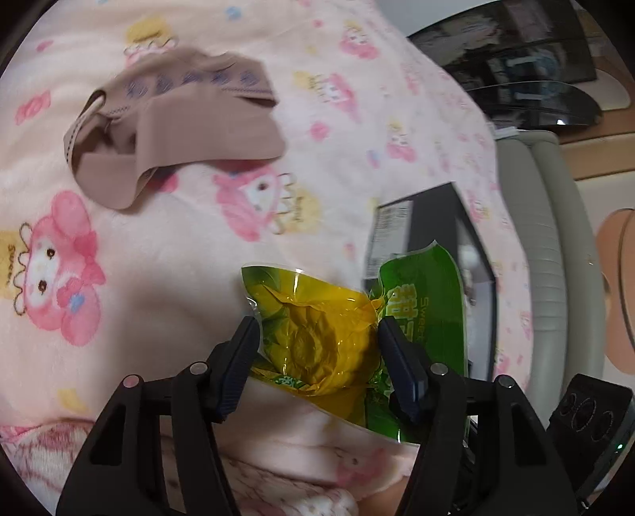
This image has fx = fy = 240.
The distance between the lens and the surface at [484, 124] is 78cm.
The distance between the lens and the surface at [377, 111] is 32cm.
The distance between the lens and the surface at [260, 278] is 12cm.
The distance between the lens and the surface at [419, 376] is 7cm.
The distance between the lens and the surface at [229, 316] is 14cm.
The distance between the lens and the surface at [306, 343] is 11cm.
